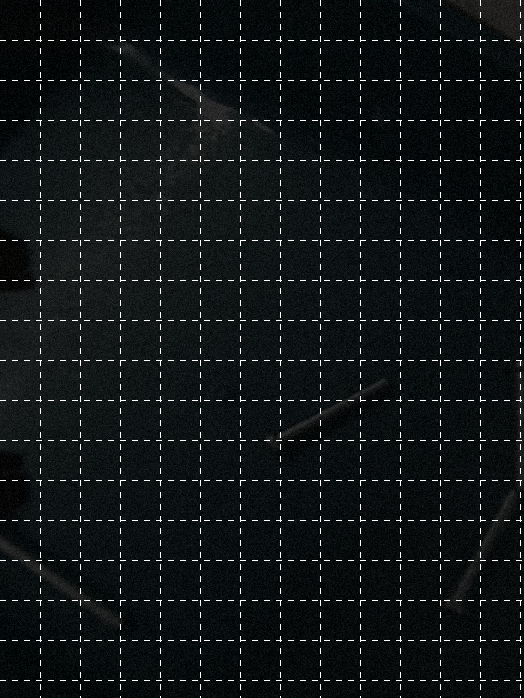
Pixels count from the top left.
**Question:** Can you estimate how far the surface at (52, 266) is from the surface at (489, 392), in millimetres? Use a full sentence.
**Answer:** Taking depth into account, the surface at (489, 392) and the surface at (52, 266) are 112 millimetres apart.

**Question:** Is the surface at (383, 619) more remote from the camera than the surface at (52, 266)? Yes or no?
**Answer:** no

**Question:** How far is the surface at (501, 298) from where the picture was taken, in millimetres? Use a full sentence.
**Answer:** In this image, the depth of the surface at (501, 298) is roughly 184 millimetres.

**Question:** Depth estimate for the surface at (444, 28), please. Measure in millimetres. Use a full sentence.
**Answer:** The estimated depth of the surface at (444, 28) from the camera is 141 millimetres.

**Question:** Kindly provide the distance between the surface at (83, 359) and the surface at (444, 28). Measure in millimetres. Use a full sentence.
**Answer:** Measured point to point, the surface at (83, 359) and the surface at (444, 28) are 115 millimetres apart.

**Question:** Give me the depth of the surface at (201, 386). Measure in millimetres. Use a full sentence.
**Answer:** From the viewpoint of this photo, the surface at (201, 386) is 193 millimetres away.

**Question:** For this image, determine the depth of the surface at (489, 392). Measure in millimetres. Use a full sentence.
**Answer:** Measured from the camera, the surface at (489, 392) is 180 millimetres away.

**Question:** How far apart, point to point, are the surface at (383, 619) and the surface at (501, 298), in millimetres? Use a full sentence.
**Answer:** The surface at (383, 619) and the surface at (501, 298) are 86 millimetres apart.

